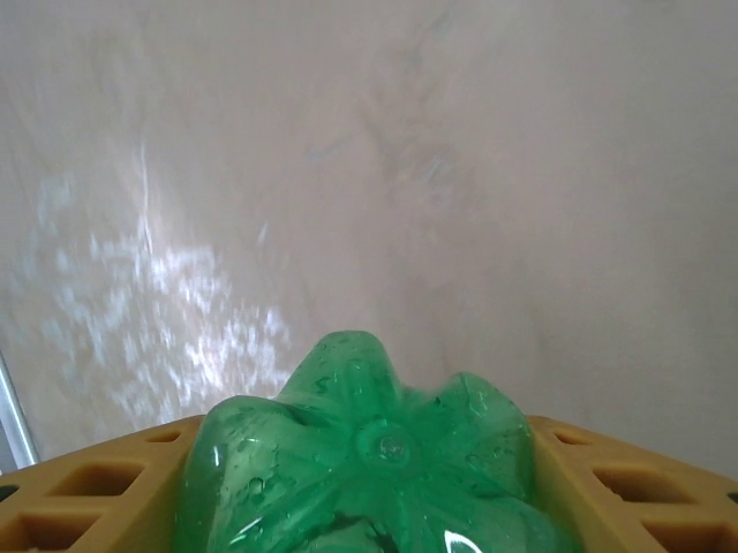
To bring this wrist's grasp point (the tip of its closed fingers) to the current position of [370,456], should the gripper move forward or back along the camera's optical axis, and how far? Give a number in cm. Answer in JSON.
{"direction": "back", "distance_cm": 2.6}

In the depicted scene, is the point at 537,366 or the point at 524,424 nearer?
the point at 524,424

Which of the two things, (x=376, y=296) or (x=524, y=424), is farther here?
(x=376, y=296)

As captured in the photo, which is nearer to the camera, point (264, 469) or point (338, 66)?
point (264, 469)

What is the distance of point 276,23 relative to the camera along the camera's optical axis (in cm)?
22.5

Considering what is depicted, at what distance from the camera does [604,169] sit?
21.0 centimetres

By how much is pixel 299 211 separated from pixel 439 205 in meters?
0.066

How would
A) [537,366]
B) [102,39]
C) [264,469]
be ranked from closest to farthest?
[264,469] < [537,366] < [102,39]

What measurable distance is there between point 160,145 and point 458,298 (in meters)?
0.163

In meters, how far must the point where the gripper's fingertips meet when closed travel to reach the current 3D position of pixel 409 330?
0.117

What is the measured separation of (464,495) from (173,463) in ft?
0.147

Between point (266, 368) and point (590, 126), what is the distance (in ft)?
0.621

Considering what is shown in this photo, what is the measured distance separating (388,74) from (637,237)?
0.140m

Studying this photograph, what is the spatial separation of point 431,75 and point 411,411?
187mm

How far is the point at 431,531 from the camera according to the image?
2.39 inches

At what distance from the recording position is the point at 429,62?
0.718 feet

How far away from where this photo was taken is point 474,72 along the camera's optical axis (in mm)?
217

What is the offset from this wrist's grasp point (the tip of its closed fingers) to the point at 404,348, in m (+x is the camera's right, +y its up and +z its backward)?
(0.017, 0.000, -0.114)

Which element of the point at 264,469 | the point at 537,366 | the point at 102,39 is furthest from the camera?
the point at 102,39

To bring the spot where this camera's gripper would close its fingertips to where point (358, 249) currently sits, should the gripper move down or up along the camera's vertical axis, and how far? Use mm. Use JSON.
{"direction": "up", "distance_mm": 45}

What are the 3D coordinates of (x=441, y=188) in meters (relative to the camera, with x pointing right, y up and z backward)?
(0.035, 0.040, -0.213)

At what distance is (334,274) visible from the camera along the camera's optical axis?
0.698 ft

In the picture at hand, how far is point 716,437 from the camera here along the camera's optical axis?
7.77 inches

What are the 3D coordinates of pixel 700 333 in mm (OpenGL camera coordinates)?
(149, -27, -201)

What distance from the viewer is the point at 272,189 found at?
218 mm

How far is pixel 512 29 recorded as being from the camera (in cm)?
21.8

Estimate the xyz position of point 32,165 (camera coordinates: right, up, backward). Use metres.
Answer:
(-0.168, 0.055, -0.226)
